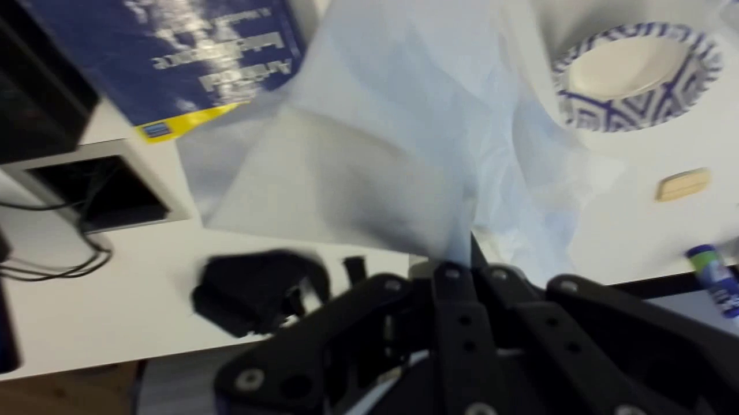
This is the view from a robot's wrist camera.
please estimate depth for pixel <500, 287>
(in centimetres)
12.0 cm
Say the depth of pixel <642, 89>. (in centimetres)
49.1 cm
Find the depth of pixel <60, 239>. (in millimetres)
627 mm
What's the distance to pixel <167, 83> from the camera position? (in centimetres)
37.7 cm
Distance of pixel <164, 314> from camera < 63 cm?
No
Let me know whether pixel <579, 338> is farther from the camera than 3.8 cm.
Yes
